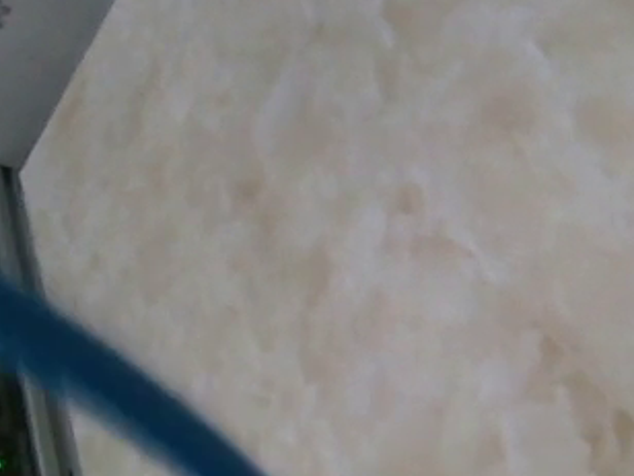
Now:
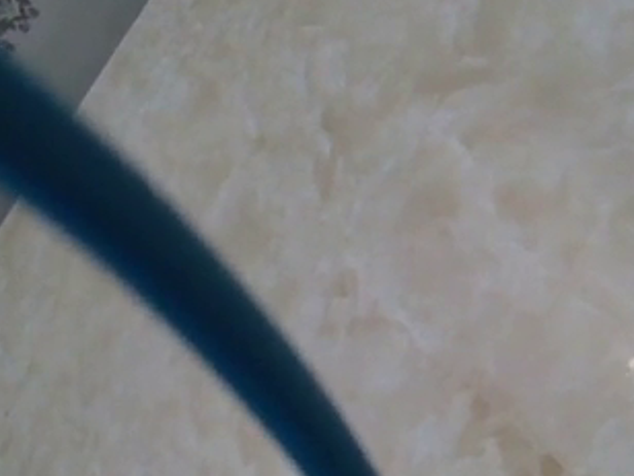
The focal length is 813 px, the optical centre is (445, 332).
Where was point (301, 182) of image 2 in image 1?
[362, 80]
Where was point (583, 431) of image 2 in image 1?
out of view
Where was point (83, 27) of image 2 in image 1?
out of view
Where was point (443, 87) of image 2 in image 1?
out of view
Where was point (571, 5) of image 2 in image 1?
out of view
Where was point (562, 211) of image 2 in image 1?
out of view
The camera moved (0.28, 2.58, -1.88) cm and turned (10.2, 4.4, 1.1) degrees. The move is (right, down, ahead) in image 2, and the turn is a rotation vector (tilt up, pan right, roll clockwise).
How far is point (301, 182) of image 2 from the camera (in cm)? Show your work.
Same point in image 1: (362, 80)
Lens distortion: small
With the camera's turn undone = (362, 80) rotated by (-10.2, -4.4, -1.1) degrees = (299, 232)
Disparity in y = 232 - 182 = 50 px
Pixels from centre = 232 - 332 = -100 px
Depth = (focal length * move down - pixels from centre * move ahead) / disparity = (813 * 2.58 - (-100) * (-1.88)) / 50 = (2097.54 - 188) / 50 = 1909.54 / 50 = 38.2 cm
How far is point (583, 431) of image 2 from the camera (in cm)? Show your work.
Same point in image 1: out of view, so can't triangulate
Depth: about 24.7 cm
